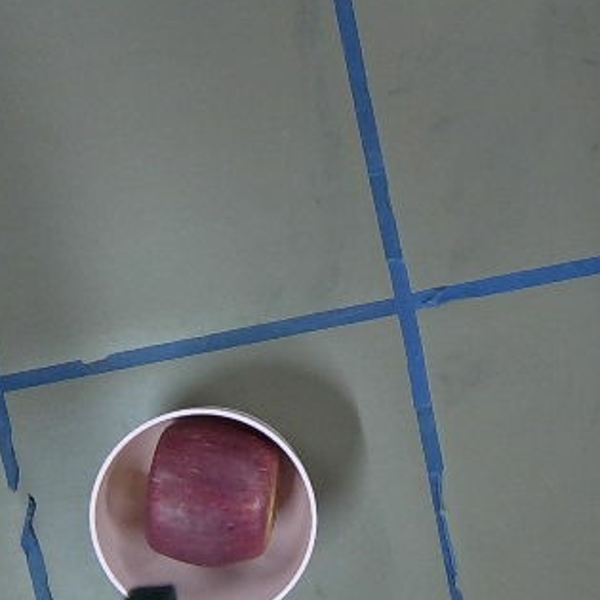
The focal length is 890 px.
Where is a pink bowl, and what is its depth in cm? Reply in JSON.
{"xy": [227, 595], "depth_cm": 48.8}
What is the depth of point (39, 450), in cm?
52.0
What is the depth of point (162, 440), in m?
0.472
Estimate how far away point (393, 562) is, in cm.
52.6
